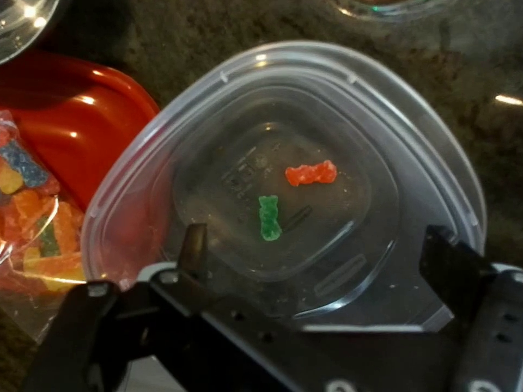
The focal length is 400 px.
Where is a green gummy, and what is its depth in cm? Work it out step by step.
Position in the image: (269, 218)
Edge pixels: (266, 195), (272, 240)
Span in pixels = √((272 - 266)² + (240 - 195)²) = 45 px
Actual span ≈ 3.0 cm
Depth = focal length · actual span / span in pixels = 400 · 3.0 / 45 = 26.7 cm
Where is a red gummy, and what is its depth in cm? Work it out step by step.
Position in the image: (310, 173)
Edge pixels: (286, 179), (337, 170)
Span in pixels = √((337 - 286)² + (179 - 170)²) = 52 px
Actual span ≈ 3.1 cm
Depth = focal length · actual span / span in pixels = 400 · 3.1 / 52 = 23.8 cm
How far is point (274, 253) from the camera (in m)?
0.265
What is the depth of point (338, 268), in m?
0.256
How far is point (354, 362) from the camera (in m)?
0.083
